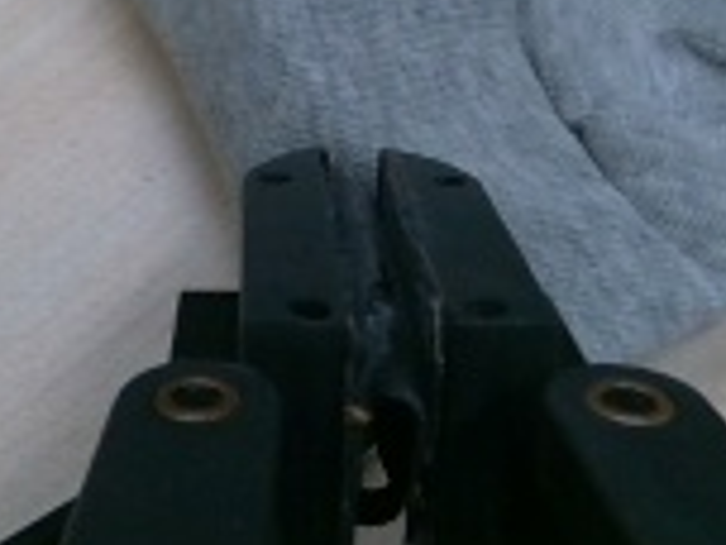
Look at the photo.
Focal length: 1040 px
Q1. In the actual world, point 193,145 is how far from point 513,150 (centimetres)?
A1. 4.3

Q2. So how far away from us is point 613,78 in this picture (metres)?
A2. 0.105

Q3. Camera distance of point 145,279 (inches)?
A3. 4.6

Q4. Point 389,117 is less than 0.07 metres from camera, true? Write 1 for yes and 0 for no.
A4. 0

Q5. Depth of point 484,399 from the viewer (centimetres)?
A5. 7.5

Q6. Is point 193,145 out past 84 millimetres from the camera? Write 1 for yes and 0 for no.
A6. 1

